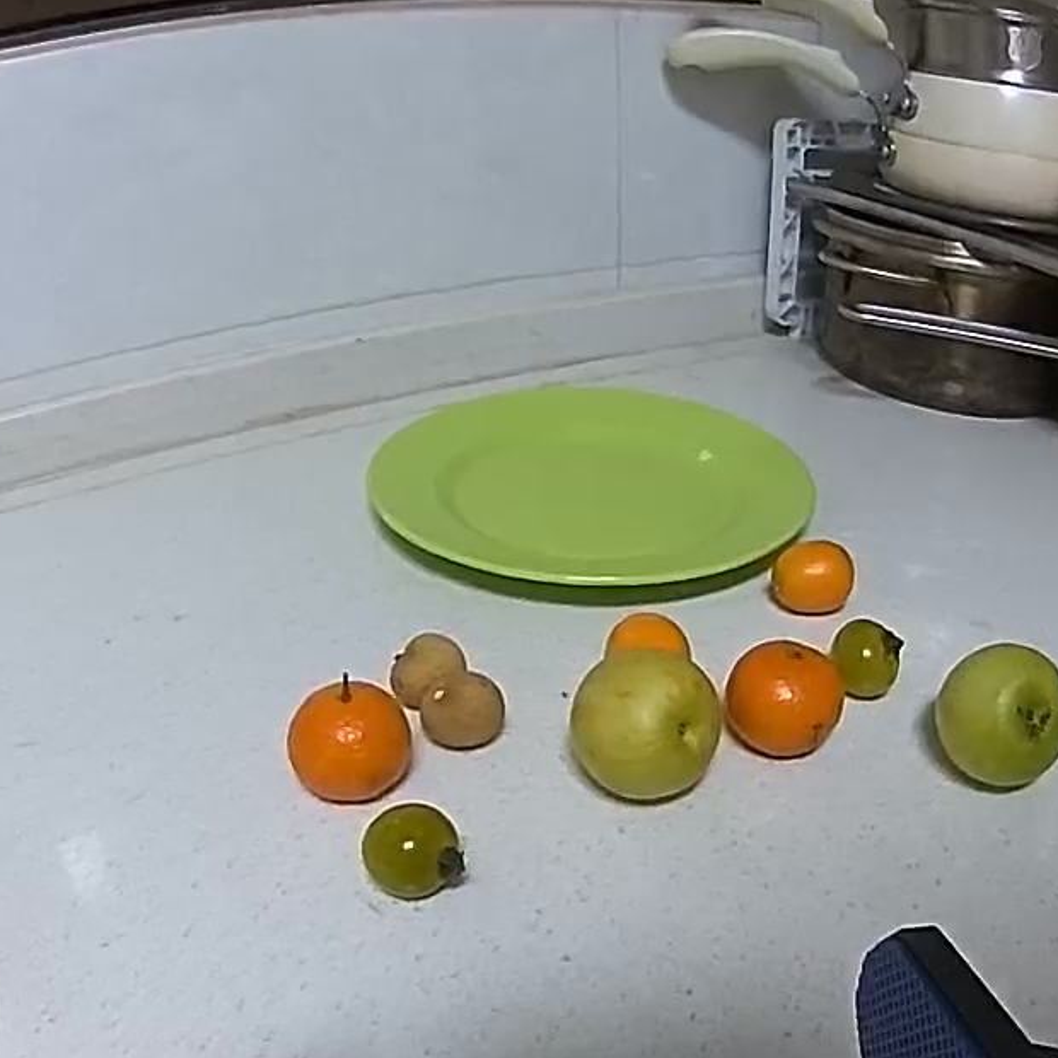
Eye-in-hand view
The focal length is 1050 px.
Looking at the picture, what's the actual width of the large green apple @ (647, 727)?
Options: 27 mm | 50 mm
Answer: 50 mm
From where this photo was taken, how far away is the small green fruit @ (413, 852)?
Options: 49 mm | 304 mm | 90 mm | 165 mm
Answer: 304 mm
From this vantage point, how far off is the green plate @ (592, 488)?
Options: 526 mm | 337 mm
Answer: 526 mm
Which of the white counter @ (132, 1014) and the orange @ (348, 741) is at the front, depth-wise?
Options: the orange | the white counter
Answer: the white counter
How far would I have to move to get from the orange @ (348, 741) to the green plate @ (592, 488) in a straight line?
Options: 53 mm | 245 mm | 114 mm | 527 mm
Answer: 245 mm
